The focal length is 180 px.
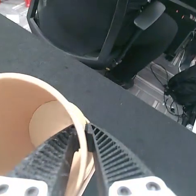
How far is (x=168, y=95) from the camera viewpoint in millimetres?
912

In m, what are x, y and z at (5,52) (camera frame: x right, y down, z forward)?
(-0.198, -0.098, 0.394)

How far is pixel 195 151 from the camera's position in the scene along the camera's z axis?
1.216 feet

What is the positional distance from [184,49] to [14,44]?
857 mm

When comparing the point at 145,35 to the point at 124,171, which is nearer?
the point at 124,171

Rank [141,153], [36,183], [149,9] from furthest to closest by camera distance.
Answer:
[149,9]
[141,153]
[36,183]

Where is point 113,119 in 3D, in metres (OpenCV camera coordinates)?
(0.030, 0.042, 0.371)

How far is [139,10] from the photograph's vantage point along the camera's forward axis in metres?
0.566

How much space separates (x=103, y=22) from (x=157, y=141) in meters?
0.385

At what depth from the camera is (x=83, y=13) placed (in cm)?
56.2

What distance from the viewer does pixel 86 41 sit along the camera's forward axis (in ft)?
2.068

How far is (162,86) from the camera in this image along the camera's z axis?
0.936 m

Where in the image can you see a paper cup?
(7, 123)

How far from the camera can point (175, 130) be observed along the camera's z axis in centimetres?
38.4

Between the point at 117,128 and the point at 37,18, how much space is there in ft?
1.854

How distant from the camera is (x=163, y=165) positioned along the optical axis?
346 mm

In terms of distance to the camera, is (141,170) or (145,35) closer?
(141,170)

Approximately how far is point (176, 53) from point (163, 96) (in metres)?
0.242
